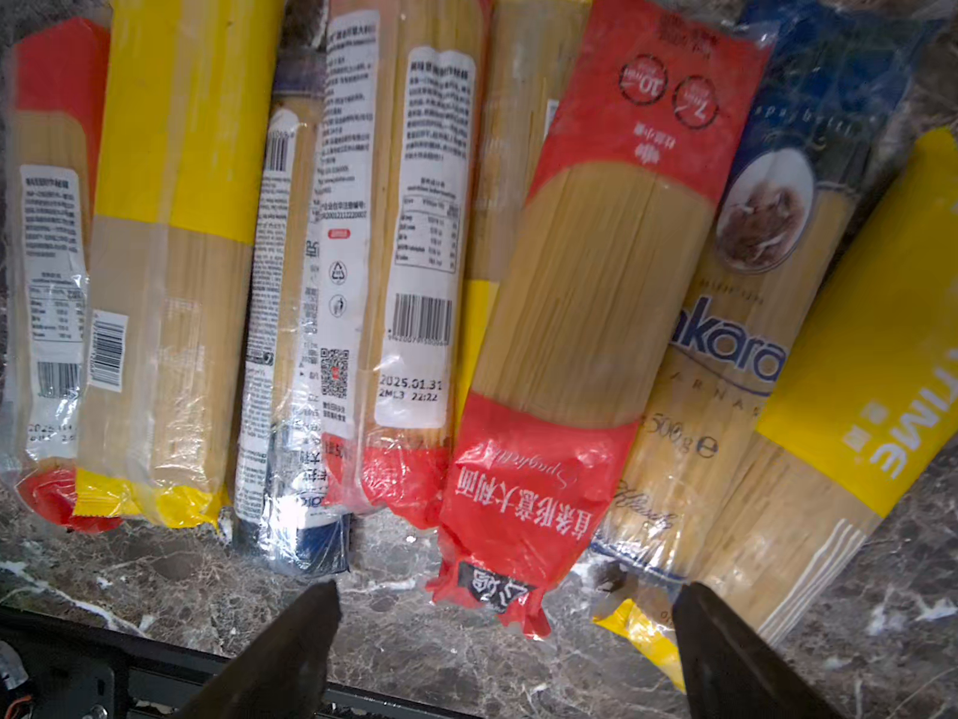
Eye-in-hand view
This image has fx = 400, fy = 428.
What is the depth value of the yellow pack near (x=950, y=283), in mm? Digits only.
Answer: 176
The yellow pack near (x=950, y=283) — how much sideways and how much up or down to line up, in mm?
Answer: right 198 and up 41
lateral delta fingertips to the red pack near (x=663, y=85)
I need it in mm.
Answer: right 70
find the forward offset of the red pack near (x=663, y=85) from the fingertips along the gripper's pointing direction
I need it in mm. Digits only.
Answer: 143
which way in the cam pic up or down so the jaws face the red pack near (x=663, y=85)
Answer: up
